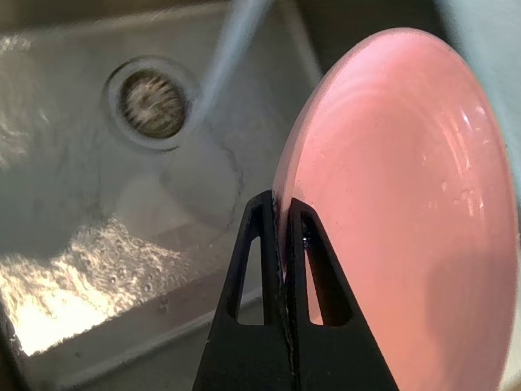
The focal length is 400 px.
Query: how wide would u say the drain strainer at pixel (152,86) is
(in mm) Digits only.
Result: 104
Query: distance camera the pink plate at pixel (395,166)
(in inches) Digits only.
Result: 9
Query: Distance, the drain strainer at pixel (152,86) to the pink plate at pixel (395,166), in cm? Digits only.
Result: 37
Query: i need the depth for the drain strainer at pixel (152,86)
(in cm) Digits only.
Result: 49
